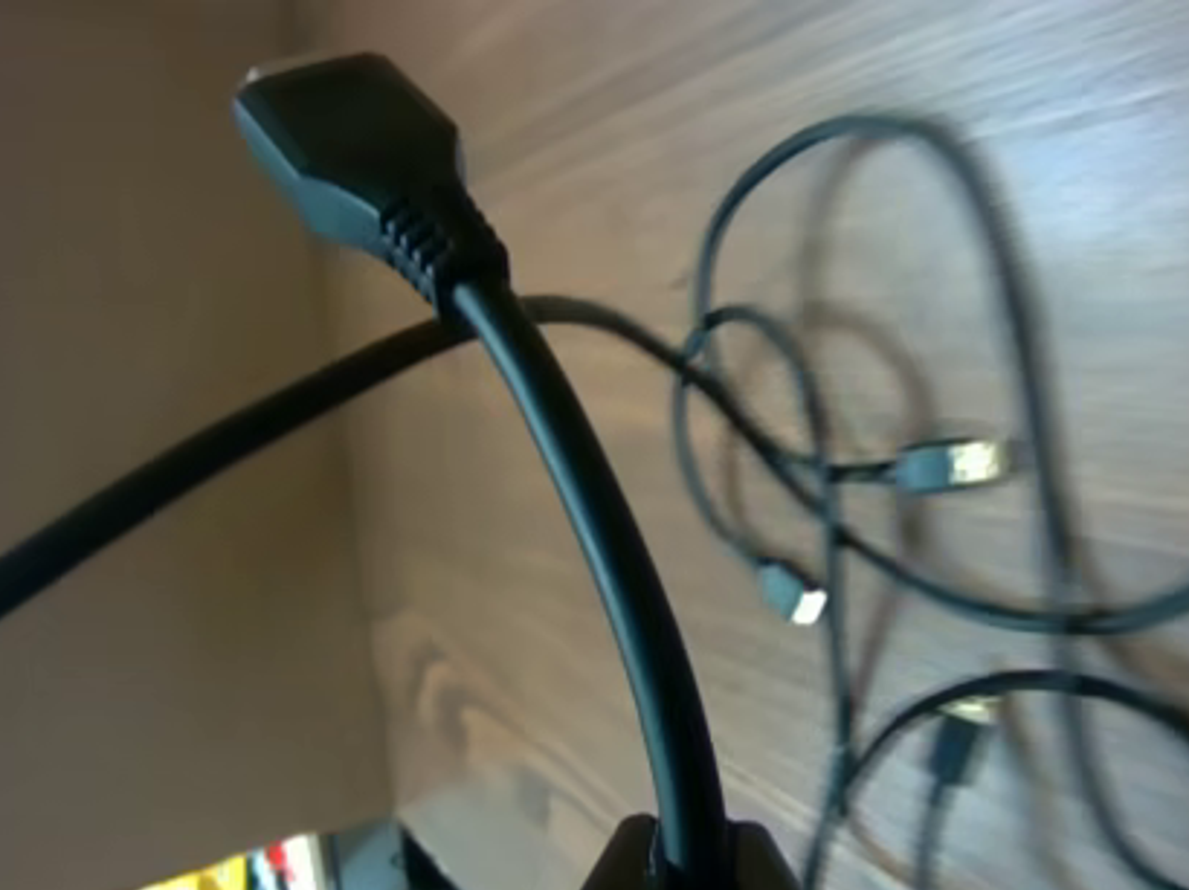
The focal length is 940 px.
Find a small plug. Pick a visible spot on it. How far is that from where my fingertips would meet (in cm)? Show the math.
Where the fingertips would meet: pixel (699, 864), depth ≈ 9.5 cm
Small plug: pixel (790, 592), depth ≈ 34.1 cm
Forward = object depth - fingertip depth = 34.1 - 9.5 = 24.6 cm
Right of the fingertips ≈ 3.2 cm
Down from the fingertips ≈ -0.8 cm
Straight-line distance = √(forward² + right² + down²) = √(24.6² + 3.2² + (-0.8)²) = 24.8 cm
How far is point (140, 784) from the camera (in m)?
0.74
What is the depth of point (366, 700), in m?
0.84
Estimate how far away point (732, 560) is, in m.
0.37
